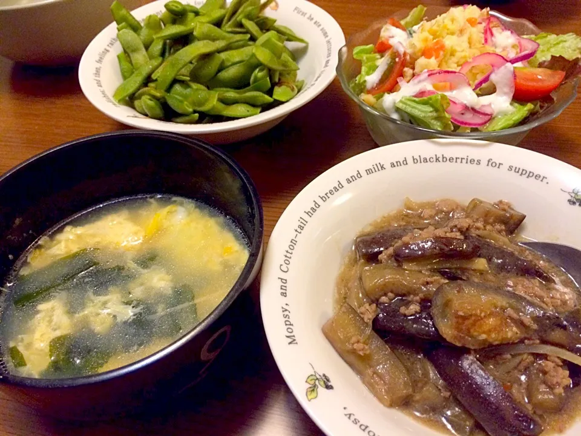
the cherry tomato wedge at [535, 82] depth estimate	39 cm.
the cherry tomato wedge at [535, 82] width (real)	2 cm.
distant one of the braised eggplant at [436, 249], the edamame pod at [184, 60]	The edamame pod.
